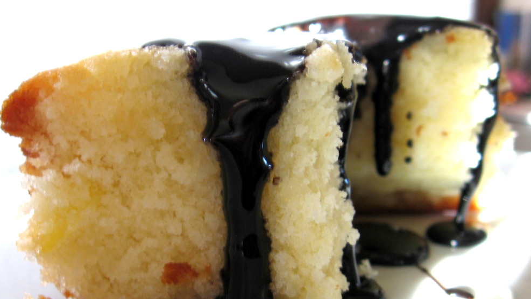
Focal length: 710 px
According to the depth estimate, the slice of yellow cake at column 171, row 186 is 12.3 cm from the camera.
